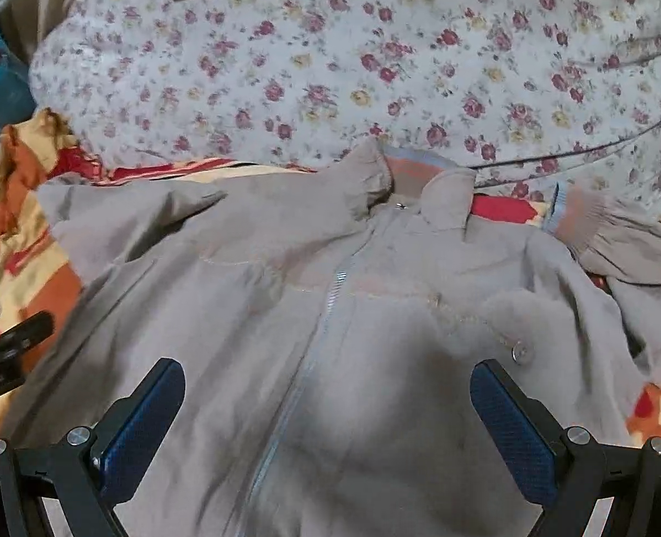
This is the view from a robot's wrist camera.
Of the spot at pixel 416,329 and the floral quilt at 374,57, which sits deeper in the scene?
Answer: I think the floral quilt at 374,57.
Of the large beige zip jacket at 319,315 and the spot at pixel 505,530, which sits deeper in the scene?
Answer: I think the large beige zip jacket at 319,315.
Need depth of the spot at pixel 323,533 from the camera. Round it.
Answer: About 13 cm from the camera.
